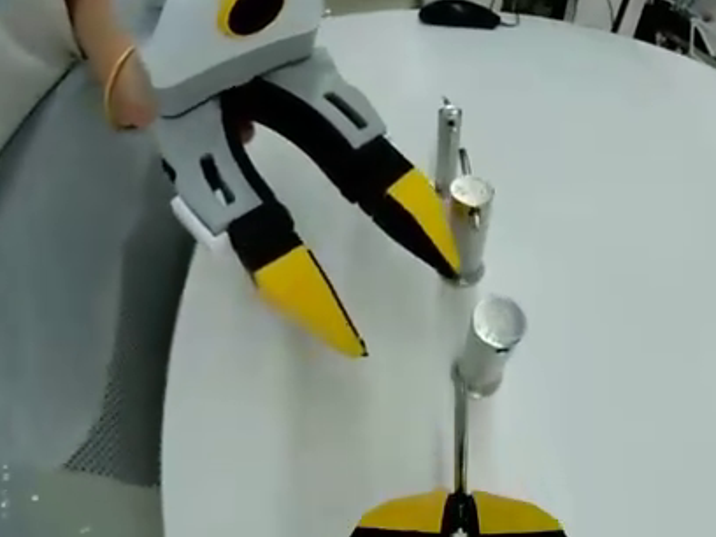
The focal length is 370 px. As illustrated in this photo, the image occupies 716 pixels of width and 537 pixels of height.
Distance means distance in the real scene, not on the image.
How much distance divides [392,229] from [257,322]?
0.319 feet

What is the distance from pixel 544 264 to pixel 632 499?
14.3 cm

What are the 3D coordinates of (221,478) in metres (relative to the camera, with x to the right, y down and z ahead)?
(-0.077, 0.102, 0.162)

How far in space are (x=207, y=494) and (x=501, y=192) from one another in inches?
10.06

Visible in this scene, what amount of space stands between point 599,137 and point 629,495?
0.935 ft

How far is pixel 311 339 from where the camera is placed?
0.643ft

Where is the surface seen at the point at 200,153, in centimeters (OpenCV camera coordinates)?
(-6.4, -4.7, 13.5)

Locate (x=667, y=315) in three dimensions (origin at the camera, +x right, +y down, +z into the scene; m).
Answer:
(0.185, 0.022, 0.167)

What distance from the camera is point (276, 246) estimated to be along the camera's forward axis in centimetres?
13.3

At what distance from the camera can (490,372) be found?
135mm

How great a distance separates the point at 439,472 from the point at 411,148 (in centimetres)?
22.2

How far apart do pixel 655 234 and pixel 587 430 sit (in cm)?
15.7

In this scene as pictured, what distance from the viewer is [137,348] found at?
0.23m

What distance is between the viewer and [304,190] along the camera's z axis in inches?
10.28

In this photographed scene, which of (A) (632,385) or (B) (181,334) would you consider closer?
(A) (632,385)

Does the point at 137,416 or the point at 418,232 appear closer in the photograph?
the point at 418,232

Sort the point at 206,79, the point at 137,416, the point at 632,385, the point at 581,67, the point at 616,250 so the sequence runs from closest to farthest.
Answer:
1. the point at 206,79
2. the point at 632,385
3. the point at 616,250
4. the point at 137,416
5. the point at 581,67

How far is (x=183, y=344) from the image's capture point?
209 millimetres

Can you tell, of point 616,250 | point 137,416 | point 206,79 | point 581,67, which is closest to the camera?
point 206,79

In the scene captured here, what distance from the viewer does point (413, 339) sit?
0.612 feet

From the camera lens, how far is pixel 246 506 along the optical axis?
15.3 centimetres

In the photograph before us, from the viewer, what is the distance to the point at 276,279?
129mm
